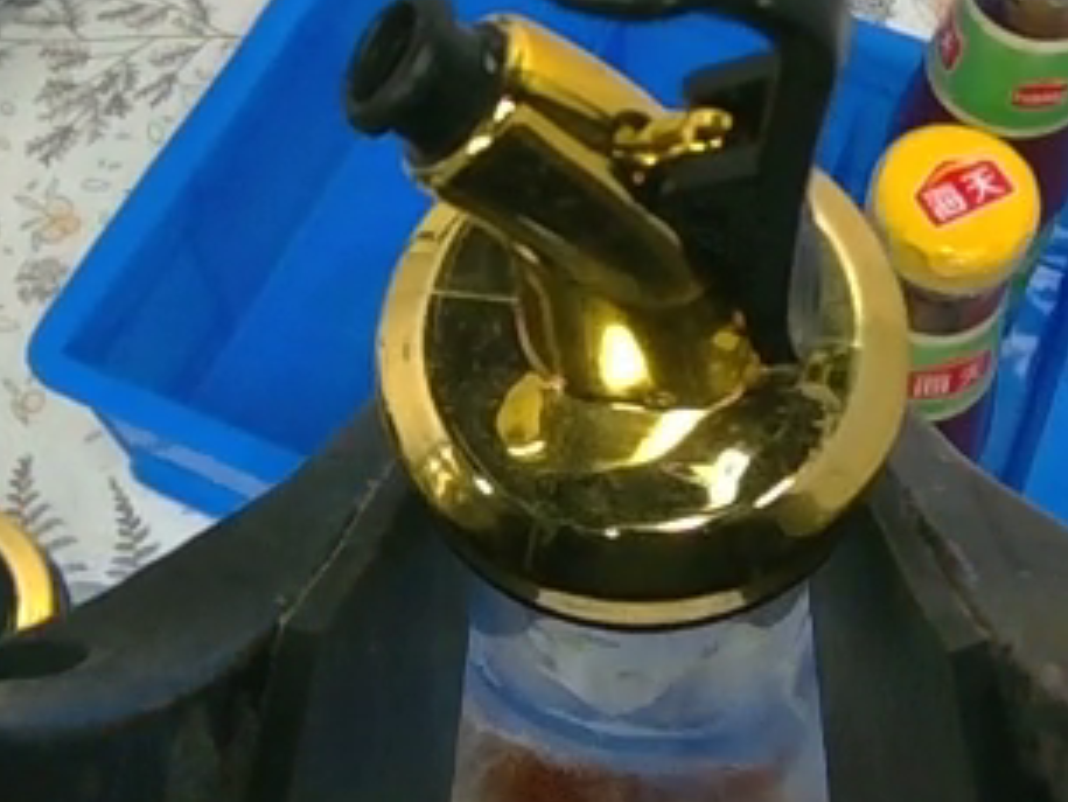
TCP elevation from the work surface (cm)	30.8
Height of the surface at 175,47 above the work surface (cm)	0.0
